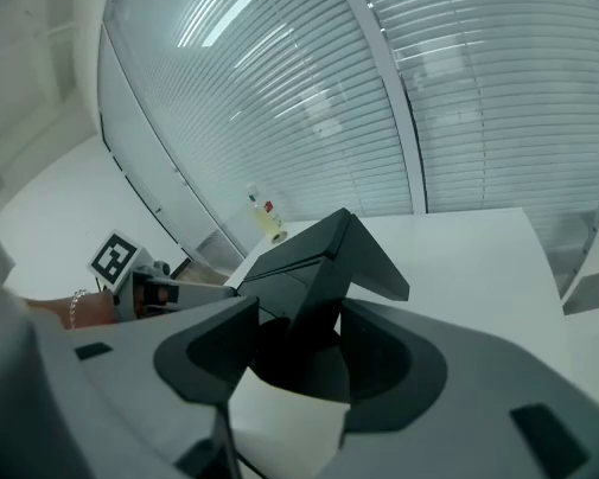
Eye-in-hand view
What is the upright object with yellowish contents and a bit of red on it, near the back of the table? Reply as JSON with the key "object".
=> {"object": "bottle"}
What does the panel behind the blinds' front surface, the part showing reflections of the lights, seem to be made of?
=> It seems to be made of glass.
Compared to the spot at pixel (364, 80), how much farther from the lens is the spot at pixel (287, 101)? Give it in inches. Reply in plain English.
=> Depth difference is 4.3 inches.
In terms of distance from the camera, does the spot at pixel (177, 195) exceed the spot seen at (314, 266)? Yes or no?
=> yes
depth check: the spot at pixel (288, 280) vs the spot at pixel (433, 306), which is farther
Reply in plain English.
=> The spot at pixel (433, 306), I'd say.
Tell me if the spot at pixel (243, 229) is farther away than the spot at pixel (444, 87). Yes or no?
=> yes
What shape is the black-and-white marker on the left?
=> The marker is square.
